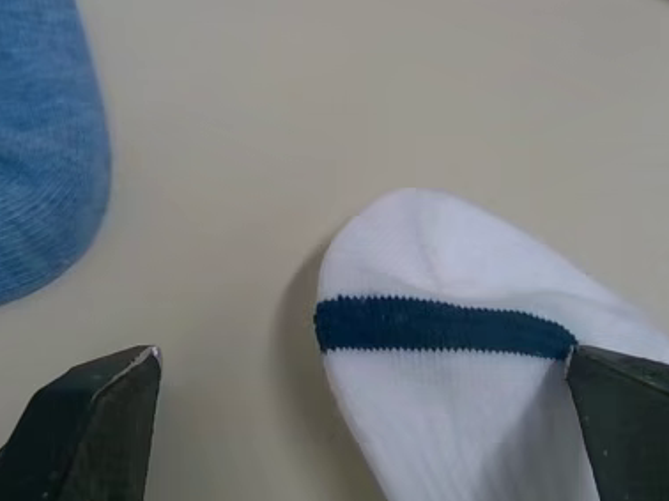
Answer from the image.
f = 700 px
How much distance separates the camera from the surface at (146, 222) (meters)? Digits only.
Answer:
0.119
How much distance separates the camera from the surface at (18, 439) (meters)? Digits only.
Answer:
0.067
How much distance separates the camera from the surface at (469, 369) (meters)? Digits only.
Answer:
0.100
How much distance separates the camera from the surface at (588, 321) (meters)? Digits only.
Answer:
0.119
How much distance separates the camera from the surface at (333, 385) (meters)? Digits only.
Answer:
0.098
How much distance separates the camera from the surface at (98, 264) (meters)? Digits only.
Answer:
0.111
